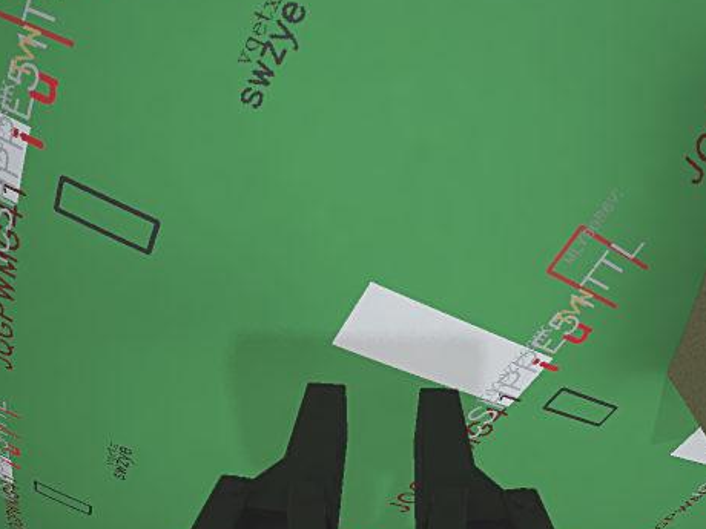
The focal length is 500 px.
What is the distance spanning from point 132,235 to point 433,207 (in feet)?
0.29

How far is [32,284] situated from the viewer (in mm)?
151

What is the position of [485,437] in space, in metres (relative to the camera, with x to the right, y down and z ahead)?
(0.053, 0.070, 0.189)

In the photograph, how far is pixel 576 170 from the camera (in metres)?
0.13

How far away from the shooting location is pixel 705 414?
14.6 centimetres

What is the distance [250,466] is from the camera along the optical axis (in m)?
0.20

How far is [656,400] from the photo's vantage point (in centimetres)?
18.3

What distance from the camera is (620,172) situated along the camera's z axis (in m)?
0.13

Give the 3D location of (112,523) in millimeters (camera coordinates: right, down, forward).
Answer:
(-135, 144, 233)

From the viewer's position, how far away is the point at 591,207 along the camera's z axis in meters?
0.14

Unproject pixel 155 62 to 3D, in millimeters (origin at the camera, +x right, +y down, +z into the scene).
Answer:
(-51, -51, 115)

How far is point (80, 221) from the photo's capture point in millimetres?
139

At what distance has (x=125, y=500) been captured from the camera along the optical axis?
0.717 ft
